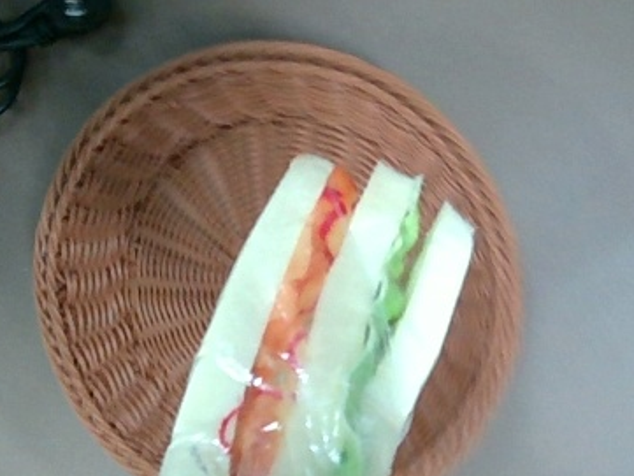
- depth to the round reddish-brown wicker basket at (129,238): 46 cm
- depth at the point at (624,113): 40 cm
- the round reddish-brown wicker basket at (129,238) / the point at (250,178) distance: 9 cm
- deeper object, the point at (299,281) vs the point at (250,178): The point at (250,178)
